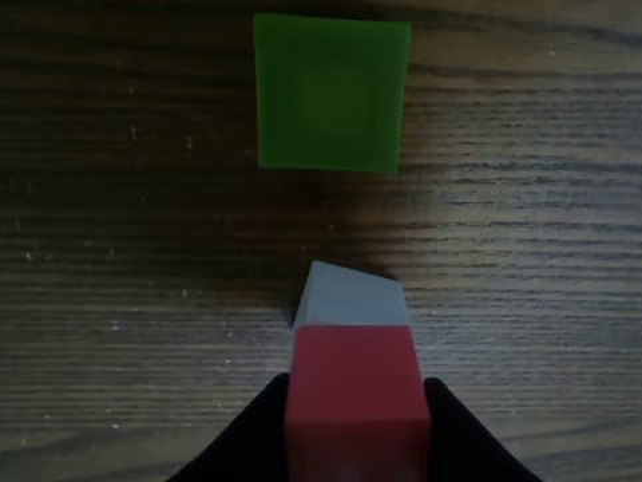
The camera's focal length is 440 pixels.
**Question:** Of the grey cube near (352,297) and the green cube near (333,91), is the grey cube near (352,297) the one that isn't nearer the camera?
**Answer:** yes

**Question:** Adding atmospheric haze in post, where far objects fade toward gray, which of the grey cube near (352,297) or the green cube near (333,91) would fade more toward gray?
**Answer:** the grey cube

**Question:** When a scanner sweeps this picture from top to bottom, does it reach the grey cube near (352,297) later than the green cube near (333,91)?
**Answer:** yes

